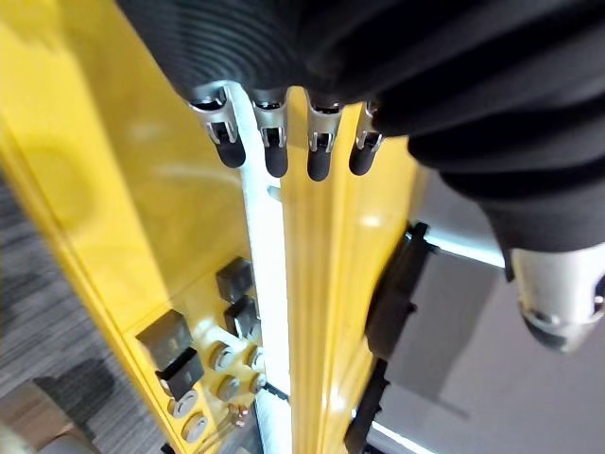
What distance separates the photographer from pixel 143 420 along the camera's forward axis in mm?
985

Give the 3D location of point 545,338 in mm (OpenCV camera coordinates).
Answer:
(163, 66, 205)

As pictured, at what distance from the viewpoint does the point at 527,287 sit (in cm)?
16.8

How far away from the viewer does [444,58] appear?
56mm

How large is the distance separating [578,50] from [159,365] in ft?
2.676

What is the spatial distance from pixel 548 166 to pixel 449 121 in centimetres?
2.9

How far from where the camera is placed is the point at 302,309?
1.139ft

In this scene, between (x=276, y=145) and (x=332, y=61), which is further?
(x=276, y=145)

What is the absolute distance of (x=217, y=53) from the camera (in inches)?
2.78

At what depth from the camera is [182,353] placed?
0.741m

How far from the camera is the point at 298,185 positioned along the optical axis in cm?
26.0

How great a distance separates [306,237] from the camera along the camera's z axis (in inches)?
11.17

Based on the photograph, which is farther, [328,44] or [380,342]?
[380,342]

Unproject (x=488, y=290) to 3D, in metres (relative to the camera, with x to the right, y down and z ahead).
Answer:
(0.561, 0.152, 0.935)

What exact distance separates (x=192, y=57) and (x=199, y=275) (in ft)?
2.408

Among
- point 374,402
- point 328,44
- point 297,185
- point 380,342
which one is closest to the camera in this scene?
point 328,44

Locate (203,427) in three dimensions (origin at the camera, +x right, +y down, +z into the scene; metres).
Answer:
(-0.315, 0.548, 0.879)

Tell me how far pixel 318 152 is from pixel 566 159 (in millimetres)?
106

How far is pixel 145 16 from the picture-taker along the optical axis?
0.065 m

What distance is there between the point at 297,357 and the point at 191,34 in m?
0.403

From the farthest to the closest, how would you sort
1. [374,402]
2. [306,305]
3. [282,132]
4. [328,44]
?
[374,402] → [306,305] → [282,132] → [328,44]

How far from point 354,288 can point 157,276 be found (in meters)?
0.487

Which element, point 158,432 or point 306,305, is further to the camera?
point 158,432
